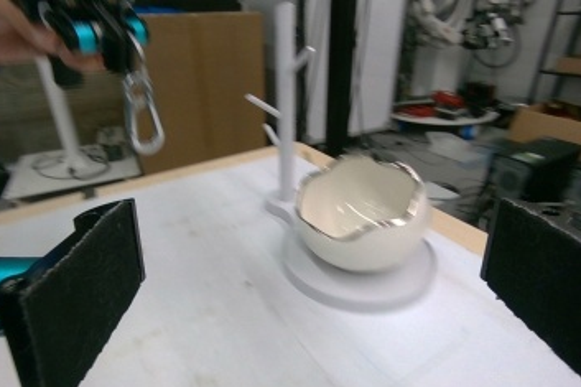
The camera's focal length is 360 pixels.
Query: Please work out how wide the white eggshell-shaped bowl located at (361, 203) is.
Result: 12.8 centimetres
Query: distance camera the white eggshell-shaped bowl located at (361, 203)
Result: 41.3 centimetres
